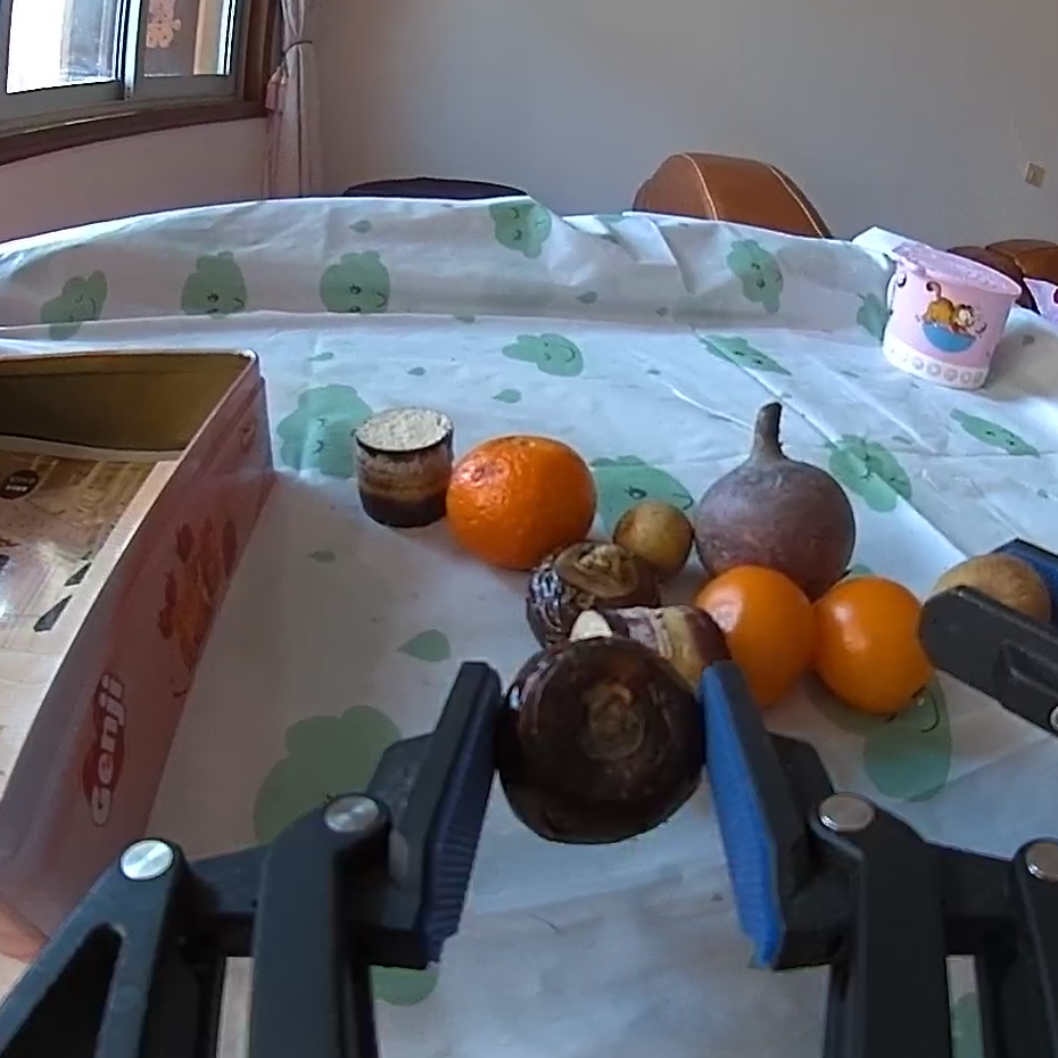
the orange near x=520, y=495, width
[cm]
Around 4.5 cm, I'd say.
How far apart, point to point, are the orange near x=520, y=495 and the dark brown wrinkled round fruit near x=603, y=747 (cm)?
My estimate is 10.6 cm.
From the camera, how far is the dark brown wrinkled round fruit near x=603, y=747 (cm)?
Roughly 10.8 cm.
